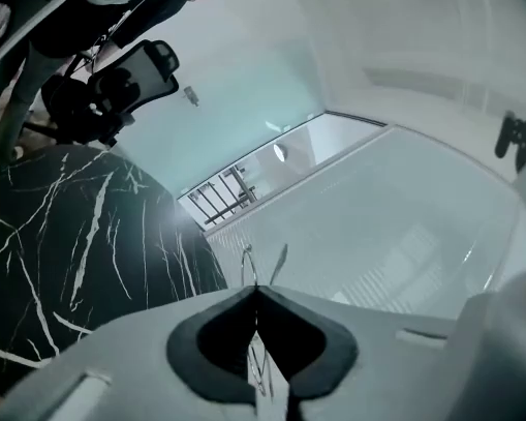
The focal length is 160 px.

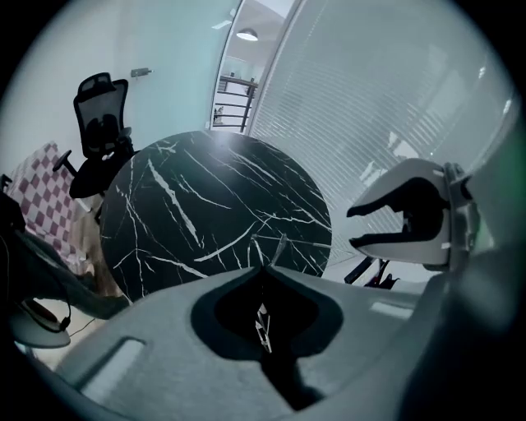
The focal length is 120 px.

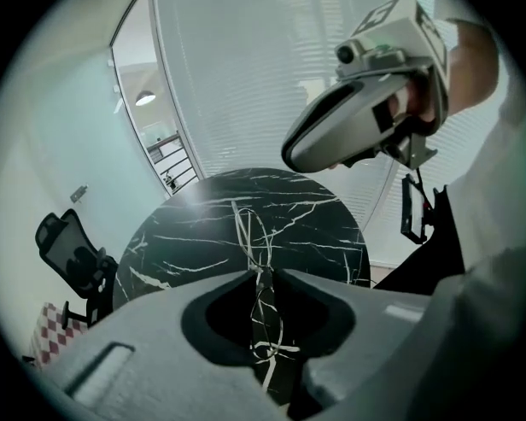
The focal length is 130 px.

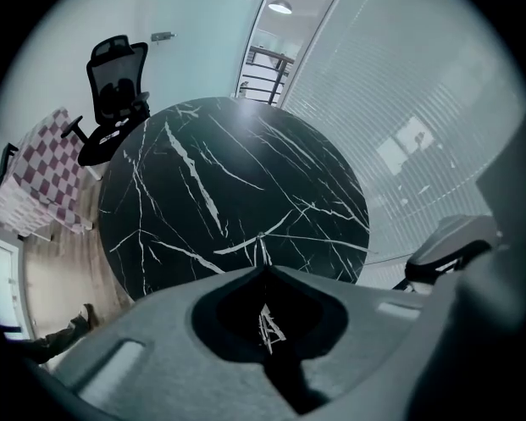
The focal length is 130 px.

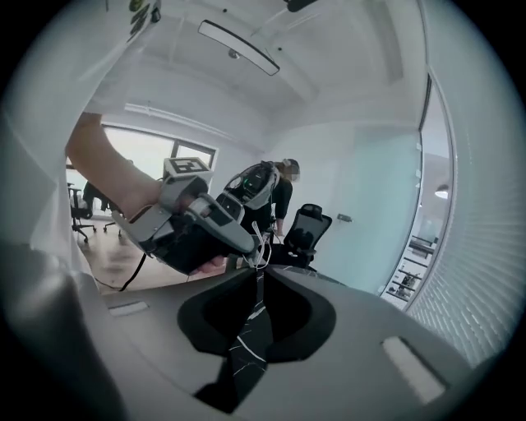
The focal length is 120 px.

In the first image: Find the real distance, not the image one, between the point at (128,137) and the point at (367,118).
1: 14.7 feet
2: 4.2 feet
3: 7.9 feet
3
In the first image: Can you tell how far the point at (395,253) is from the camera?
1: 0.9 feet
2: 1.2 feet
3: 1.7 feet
3
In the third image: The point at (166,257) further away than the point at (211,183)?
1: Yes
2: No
2
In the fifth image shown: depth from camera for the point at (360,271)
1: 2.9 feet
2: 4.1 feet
2
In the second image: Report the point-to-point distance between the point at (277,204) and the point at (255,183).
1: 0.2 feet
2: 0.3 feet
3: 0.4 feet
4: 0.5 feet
3
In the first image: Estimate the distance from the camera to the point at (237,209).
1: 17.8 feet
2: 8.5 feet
2
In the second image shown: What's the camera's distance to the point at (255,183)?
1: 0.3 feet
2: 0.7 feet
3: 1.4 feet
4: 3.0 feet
3
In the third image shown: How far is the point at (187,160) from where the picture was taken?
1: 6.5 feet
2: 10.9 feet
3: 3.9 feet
1
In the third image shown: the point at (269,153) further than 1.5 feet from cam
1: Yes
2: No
1
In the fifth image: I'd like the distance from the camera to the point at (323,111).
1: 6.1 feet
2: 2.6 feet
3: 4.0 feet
1
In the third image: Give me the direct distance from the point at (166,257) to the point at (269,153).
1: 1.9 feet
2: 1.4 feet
1
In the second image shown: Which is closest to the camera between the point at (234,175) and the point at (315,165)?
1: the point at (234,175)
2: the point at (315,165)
1
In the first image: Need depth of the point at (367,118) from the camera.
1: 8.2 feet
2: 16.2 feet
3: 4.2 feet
3
